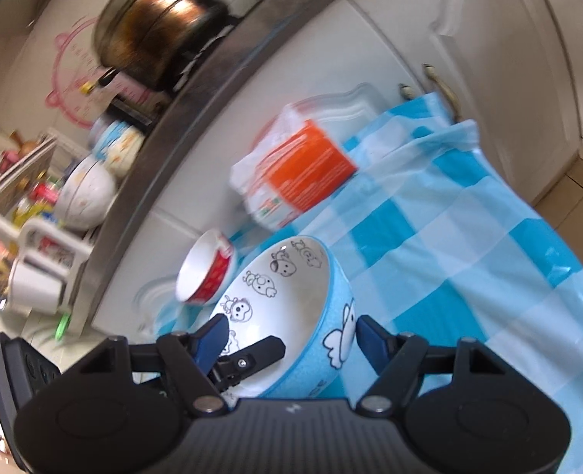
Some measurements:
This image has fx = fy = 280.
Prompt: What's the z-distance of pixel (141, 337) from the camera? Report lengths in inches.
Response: 22.5 inches.

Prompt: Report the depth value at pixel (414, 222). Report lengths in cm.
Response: 21.9 centimeters.

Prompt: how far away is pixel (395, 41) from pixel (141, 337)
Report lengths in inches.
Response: 29.3 inches.

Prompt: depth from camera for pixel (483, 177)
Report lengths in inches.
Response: 7.4 inches.

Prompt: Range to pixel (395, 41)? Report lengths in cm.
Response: 29.2 centimeters.

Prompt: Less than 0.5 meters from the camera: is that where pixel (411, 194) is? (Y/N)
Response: Y.

